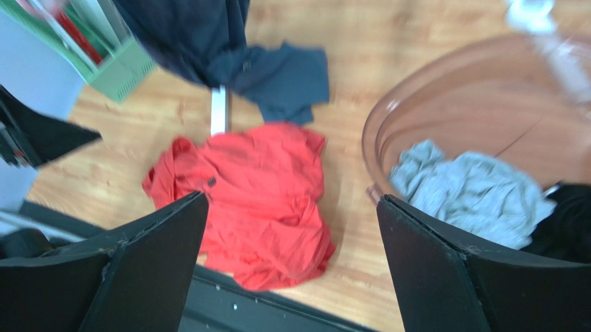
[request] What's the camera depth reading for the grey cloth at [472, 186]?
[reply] Approximately 41.7 centimeters.
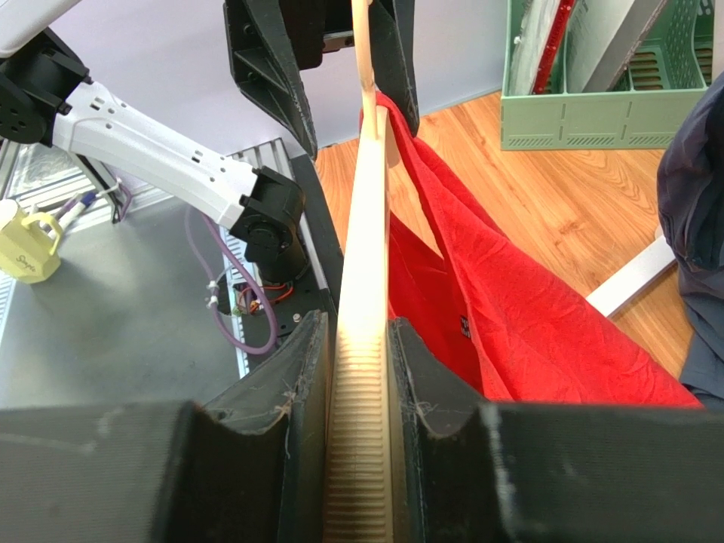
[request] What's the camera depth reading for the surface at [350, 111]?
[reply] Approximately 83.1 centimeters.
